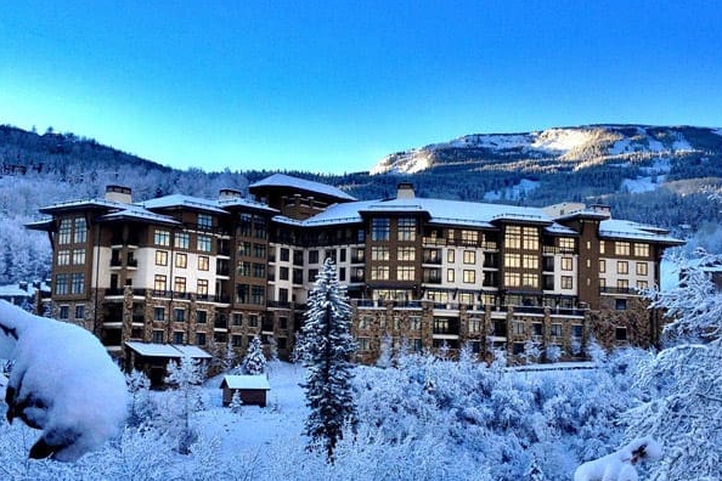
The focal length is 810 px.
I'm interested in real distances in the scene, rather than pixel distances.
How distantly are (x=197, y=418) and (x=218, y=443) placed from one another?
66.2 feet

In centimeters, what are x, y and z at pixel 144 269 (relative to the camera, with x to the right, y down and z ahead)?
(-1667, 221, 6221)

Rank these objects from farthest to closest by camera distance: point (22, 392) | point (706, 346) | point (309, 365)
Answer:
point (309, 365) > point (706, 346) > point (22, 392)

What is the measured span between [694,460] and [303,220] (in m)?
62.3

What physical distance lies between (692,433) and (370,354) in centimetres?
5239

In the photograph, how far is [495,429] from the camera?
57.5m

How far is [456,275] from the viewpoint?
2782 inches

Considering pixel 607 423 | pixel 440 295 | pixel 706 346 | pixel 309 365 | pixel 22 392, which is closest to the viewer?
pixel 22 392

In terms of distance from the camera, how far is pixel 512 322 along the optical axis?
70.3 m

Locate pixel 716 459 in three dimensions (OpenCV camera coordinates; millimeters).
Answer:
(5990, 3702, 13771)

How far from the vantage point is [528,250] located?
7237 centimetres

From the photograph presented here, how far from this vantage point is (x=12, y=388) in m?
1.09

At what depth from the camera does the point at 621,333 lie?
242 ft

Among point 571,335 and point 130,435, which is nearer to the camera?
point 130,435

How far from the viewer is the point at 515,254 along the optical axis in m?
72.0

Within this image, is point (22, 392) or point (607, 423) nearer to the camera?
point (22, 392)

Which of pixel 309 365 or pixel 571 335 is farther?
pixel 571 335

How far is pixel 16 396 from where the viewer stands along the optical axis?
1081mm

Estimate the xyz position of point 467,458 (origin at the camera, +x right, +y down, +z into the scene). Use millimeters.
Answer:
(5783, 11891, 44256)

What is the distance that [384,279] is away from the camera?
69565 millimetres

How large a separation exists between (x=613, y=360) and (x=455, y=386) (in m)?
16.5

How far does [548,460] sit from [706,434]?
43.2 metres

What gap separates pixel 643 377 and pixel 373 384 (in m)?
43.3
